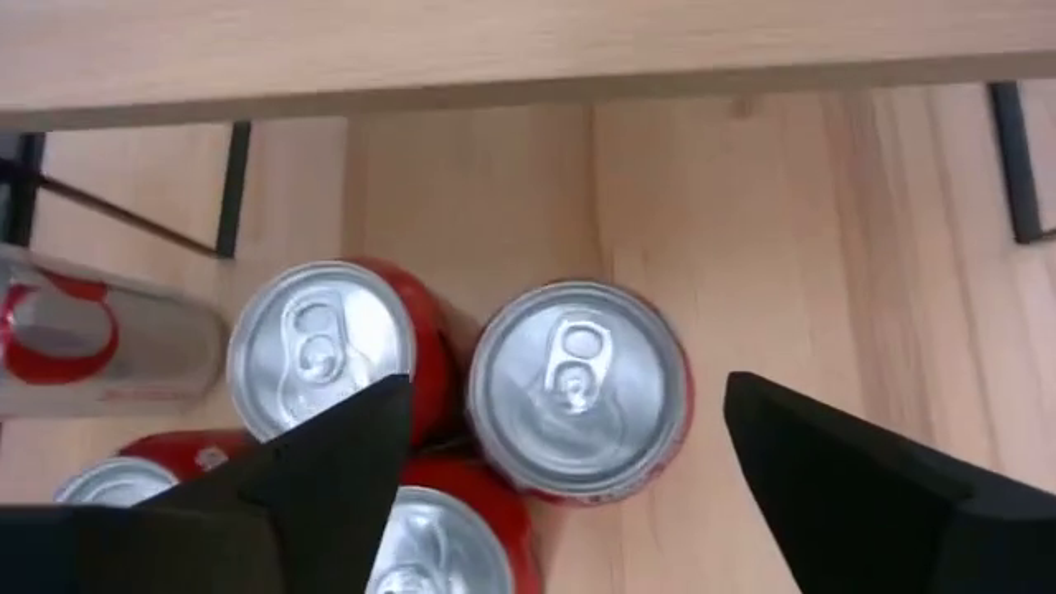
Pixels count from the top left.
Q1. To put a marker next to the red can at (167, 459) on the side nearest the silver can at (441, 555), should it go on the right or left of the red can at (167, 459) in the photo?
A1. right

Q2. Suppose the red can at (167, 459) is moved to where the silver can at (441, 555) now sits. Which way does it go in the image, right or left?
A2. right

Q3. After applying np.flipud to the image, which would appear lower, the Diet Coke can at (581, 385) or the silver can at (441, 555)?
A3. the Diet Coke can

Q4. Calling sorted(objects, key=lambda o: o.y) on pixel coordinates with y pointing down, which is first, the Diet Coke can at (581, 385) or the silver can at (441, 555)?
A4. the Diet Coke can

